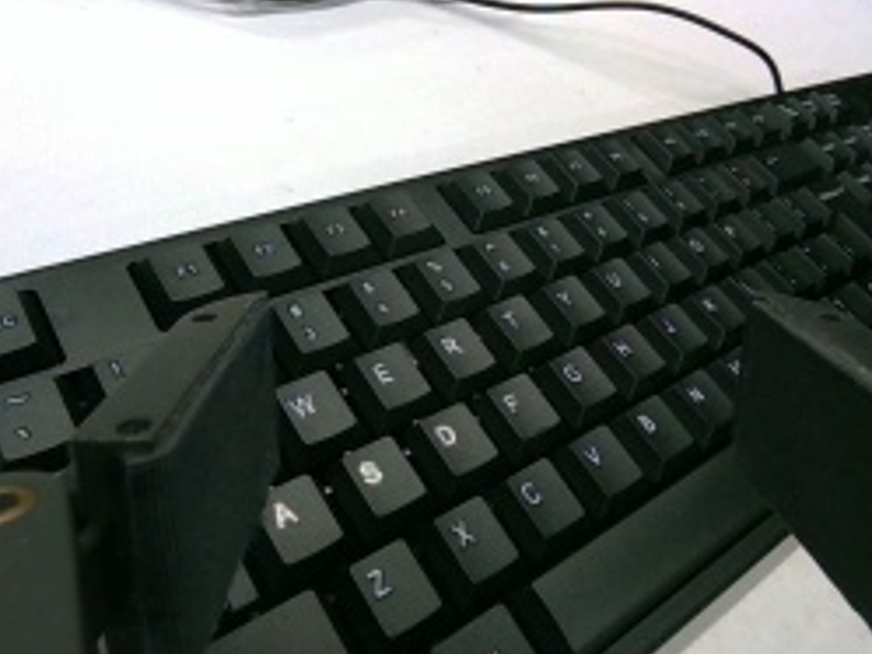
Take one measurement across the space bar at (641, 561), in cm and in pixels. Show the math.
Real span: about 1.6 cm
Endpoints: (615, 526), (665, 593)
Span in pixels = sqrt((665 - 615)^2 + (593 - 526)^2) = 84 px
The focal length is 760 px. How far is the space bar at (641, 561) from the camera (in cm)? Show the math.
Distance from the camera = focal length * real span / span in pixels = 760 * 1.6 / 84 = 14.5 cm
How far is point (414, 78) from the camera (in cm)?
28.2
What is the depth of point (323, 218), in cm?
18.6
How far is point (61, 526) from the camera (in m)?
0.061
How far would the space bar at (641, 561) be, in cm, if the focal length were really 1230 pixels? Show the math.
Distance from the camera = focal length * real span / span in pixels = 1230 * 1.6 / 84 = 23.4 cm
